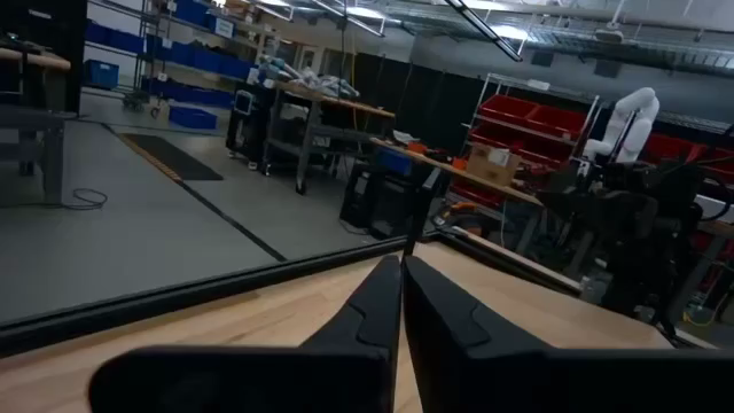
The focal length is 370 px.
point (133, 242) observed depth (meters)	2.13
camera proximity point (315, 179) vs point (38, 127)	point (38, 127)
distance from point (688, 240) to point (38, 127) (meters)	2.73
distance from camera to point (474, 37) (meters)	4.88
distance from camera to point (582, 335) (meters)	0.49
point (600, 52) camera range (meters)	4.34
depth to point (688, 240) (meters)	0.60
